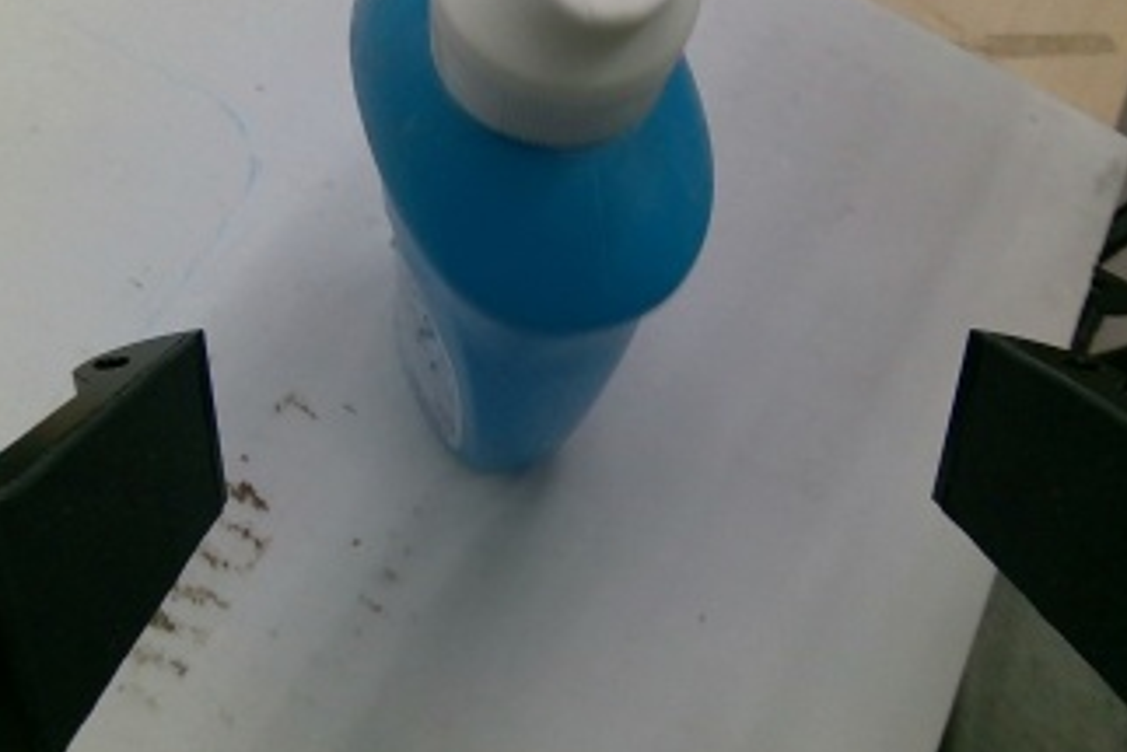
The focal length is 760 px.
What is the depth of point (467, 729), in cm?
23.7
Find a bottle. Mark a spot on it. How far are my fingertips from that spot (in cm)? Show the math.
Where the fingertips would meet: at (576, 393), depth ≈ 11.4 cm
Bottle: at (530, 103), depth ≈ 9.0 cm
Forward = object depth - fingertip depth = 9.0 - 11.4 = -2.4 cm
Right of the fingertips ≈ -0.7 cm
Down from the fingertips ≈ -3.6 cm
Total distance = √(forward² + right² + down²) = √((-2.4)² + (-0.7)² + (-3.6)²) = 4.4 cm
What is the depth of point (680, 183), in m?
0.110
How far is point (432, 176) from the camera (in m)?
0.106
